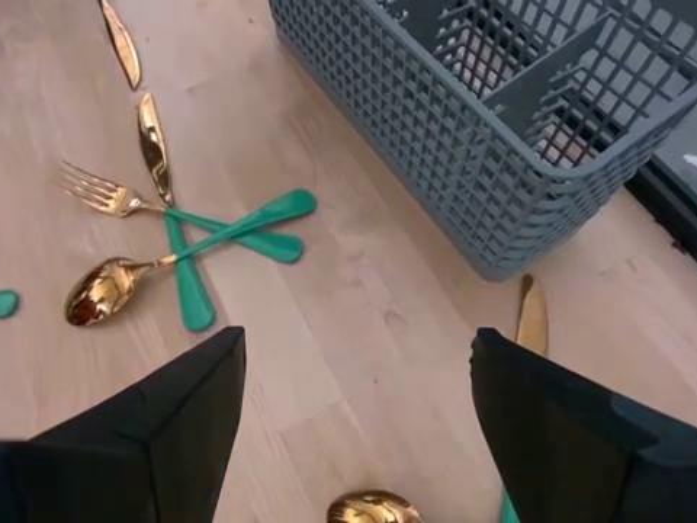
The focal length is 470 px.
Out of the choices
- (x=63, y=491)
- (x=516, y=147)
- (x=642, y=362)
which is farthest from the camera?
(x=642, y=362)

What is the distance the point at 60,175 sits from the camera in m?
0.383

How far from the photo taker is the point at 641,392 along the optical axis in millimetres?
296

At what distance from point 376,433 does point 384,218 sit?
15.2 cm

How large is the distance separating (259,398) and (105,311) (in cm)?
12.6

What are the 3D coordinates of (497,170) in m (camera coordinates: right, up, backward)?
(0.074, 0.046, -0.242)

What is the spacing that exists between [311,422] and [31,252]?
0.258m

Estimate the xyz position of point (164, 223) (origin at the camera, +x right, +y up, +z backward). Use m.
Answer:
(-0.144, 0.030, -0.357)

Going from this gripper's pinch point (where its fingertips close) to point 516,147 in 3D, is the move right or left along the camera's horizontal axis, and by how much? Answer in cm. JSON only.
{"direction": "right", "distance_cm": 7.3}

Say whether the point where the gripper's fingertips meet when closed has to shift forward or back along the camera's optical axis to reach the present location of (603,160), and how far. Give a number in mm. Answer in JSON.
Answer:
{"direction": "forward", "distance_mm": 94}

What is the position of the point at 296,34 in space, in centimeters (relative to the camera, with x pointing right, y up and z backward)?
(-4.4, 19.1, -39.1)

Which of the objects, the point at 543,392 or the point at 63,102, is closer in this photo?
the point at 543,392

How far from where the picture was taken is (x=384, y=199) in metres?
0.360

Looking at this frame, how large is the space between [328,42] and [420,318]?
209 mm

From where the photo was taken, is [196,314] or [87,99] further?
[87,99]

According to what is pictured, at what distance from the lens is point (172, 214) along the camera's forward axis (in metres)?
0.357

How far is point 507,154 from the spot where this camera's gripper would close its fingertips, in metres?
0.155

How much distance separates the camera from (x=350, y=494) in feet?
0.903

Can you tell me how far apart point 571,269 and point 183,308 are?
27.0 cm

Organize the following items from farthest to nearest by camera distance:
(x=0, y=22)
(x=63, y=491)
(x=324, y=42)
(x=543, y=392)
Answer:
(x=0, y=22) → (x=324, y=42) → (x=543, y=392) → (x=63, y=491)

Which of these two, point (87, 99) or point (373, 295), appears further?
point (87, 99)

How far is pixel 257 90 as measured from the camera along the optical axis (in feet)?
1.357

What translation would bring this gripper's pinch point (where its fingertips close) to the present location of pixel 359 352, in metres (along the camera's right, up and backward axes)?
(0.004, -0.041, -0.202)

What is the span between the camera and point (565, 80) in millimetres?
269

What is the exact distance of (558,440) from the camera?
0.076 m

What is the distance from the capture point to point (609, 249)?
13.25 inches

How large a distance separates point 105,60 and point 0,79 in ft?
0.350
